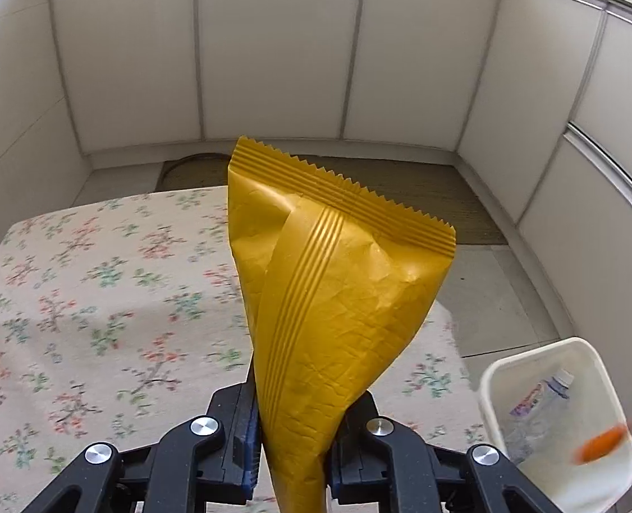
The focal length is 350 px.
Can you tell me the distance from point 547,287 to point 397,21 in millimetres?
769

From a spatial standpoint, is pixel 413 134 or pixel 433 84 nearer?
pixel 433 84

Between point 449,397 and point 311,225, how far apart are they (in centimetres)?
28.2

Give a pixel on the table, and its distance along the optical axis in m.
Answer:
(87, 303), 0.300 m

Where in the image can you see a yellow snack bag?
(329, 292)

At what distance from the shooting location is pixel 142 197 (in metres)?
0.425

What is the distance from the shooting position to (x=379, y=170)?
1040mm

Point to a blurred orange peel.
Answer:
(604,442)

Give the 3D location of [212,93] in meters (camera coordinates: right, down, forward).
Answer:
(-0.267, -0.439, 0.820)

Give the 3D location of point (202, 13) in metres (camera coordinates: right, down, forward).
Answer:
(-0.259, -0.593, 0.652)

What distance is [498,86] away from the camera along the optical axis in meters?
0.792

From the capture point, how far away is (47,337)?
0.267 metres

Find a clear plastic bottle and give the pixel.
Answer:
(539, 398)

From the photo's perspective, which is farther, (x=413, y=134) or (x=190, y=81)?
(x=413, y=134)

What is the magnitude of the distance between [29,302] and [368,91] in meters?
0.915

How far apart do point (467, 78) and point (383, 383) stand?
3.114 ft

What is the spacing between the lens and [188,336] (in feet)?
0.995

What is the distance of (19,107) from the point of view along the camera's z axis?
0.510 meters

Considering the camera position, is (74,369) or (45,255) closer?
(74,369)

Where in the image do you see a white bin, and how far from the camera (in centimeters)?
(497, 387), 33.9 centimeters

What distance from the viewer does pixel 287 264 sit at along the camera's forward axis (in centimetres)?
7.7

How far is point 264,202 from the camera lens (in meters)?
0.084
